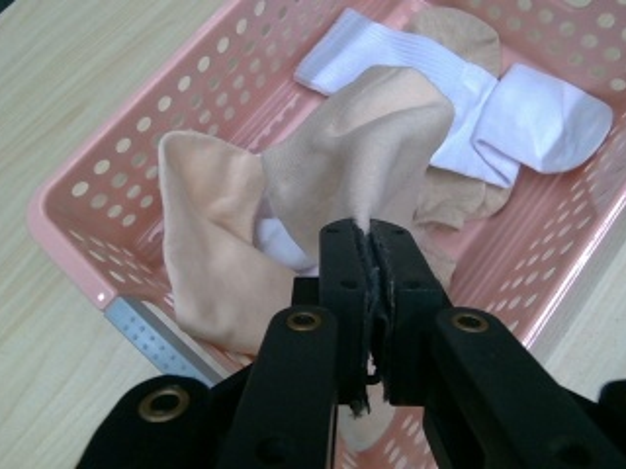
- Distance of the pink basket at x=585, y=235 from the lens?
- about 17.7 centimetres
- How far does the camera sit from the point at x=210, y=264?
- about 21.9 centimetres
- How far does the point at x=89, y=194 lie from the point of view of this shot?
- about 21.9 centimetres
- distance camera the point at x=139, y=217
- about 26.2 centimetres
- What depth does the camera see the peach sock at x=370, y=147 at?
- about 13.7 centimetres
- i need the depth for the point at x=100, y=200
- about 22.8 centimetres
